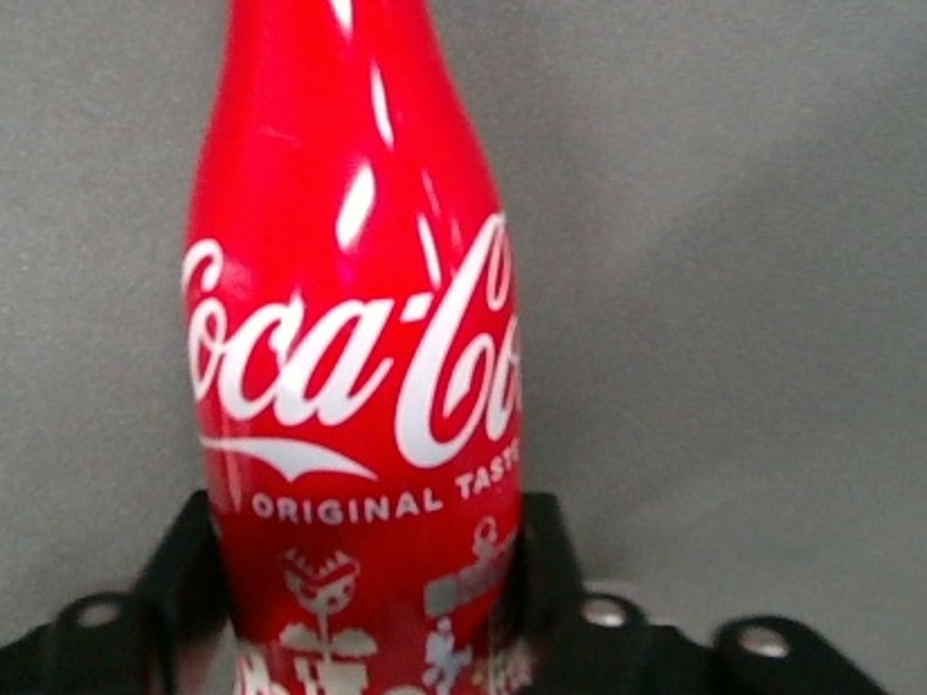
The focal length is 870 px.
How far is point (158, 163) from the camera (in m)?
0.159
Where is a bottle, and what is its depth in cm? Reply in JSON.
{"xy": [349, 293], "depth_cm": 11.2}
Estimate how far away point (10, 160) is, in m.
0.158
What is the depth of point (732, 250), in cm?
16.7
